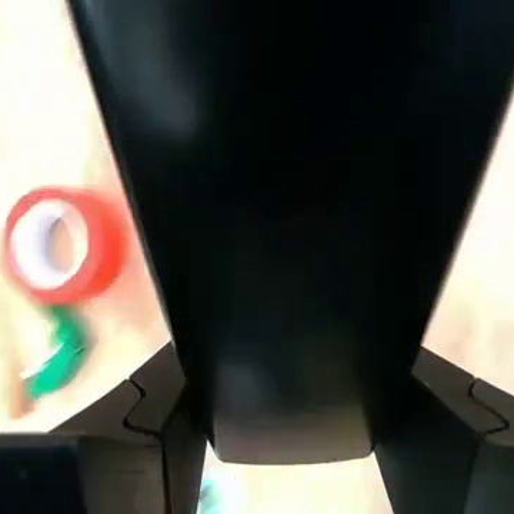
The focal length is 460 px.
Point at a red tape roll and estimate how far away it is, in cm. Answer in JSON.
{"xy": [50, 206], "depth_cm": 23.7}
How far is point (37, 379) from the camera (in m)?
0.250
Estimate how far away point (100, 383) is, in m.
0.257
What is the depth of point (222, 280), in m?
0.058
